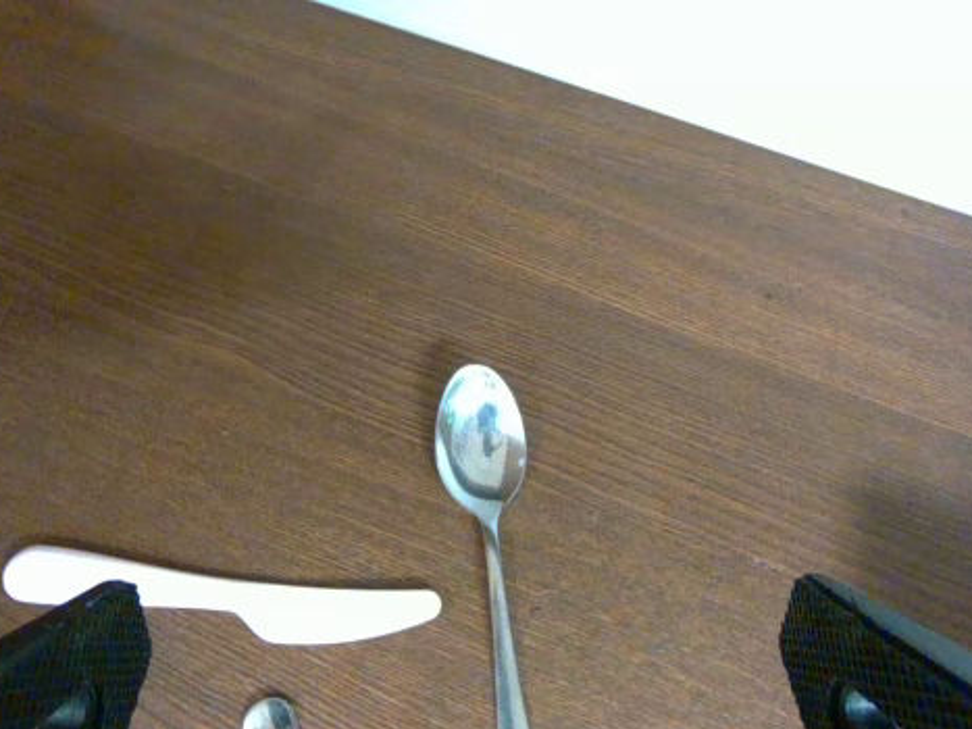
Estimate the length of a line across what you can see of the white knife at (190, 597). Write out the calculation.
Real size ≈ 17.3 cm
Opposite edges: (2, 576), (420, 624)
Size in pixels = sqrt((420 - 2)^2 + (624 - 576)^2) = 421 px
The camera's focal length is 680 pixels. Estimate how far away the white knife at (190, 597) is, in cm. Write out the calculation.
Depth = focal length * real size / size in pixels = 680 * 17.3 / 421 = 27.9 cm
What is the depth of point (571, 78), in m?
0.42
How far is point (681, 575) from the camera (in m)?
0.29
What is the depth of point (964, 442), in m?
0.33
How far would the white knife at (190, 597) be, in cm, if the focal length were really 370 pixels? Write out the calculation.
Depth = focal length * real size / size in pixels = 370 * 17.3 / 421 = 15.2 cm
